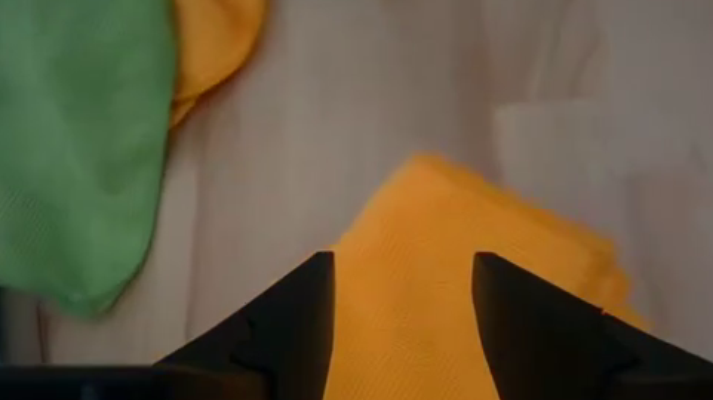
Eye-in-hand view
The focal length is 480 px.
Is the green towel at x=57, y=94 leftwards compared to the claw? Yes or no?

Yes

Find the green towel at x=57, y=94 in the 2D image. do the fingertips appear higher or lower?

Lower

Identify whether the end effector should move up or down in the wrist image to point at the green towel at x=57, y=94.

up

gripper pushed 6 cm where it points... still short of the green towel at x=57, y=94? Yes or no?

Yes

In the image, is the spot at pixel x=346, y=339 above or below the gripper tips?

Below

